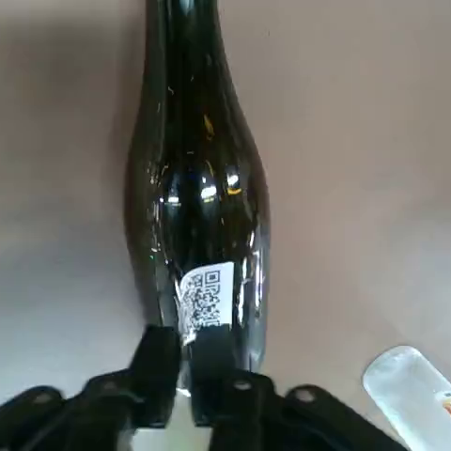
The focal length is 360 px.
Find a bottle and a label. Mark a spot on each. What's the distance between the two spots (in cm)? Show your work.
Bottle: pixel (196, 201), depth ~ 17.7 cm
Label: pixel (206, 299), depth ~ 19.0 cm
Gap across the image ~ 5.0 cm
Depth gap = 19.0 - 17.7 = 1.3 cm
Distance = sqrt(gap across the image**2 + depth gap**2) = sqrt(5.0**2 + 1.3**2) = 5.2 cm
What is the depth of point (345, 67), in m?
0.241
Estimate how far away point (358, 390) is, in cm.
50.5
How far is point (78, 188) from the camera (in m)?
0.222
